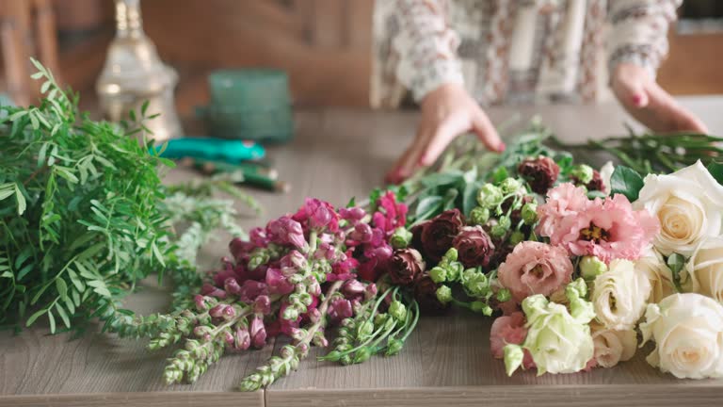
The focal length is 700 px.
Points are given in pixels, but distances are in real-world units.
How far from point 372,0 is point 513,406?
3.00 m

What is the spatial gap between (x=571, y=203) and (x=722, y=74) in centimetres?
312

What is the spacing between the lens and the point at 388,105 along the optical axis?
158 cm

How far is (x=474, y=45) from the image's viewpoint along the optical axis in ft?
5.00

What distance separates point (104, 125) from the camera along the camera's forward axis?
0.74 m

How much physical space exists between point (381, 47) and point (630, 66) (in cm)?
58

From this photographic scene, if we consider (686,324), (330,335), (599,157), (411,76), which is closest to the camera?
(686,324)

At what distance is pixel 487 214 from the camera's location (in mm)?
684

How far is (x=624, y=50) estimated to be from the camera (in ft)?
4.00

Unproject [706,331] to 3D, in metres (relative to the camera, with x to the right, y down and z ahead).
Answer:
(0.27, 0.10, 0.55)

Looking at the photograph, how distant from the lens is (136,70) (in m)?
1.20

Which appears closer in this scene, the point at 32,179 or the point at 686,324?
the point at 686,324

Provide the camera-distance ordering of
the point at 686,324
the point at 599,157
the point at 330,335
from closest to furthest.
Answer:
the point at 686,324
the point at 330,335
the point at 599,157

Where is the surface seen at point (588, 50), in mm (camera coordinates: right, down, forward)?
(510, -343, 1562)

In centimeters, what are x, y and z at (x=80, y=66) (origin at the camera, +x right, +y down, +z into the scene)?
(-132, -64, 327)

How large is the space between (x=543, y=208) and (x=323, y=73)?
9.77 feet

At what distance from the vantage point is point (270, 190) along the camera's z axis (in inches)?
42.2

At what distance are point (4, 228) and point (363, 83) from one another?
9.58 feet

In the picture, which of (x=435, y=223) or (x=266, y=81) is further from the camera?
(x=266, y=81)

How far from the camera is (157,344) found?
1.95 ft

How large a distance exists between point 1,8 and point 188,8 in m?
1.20

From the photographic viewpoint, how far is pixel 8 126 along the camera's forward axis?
2.39 feet
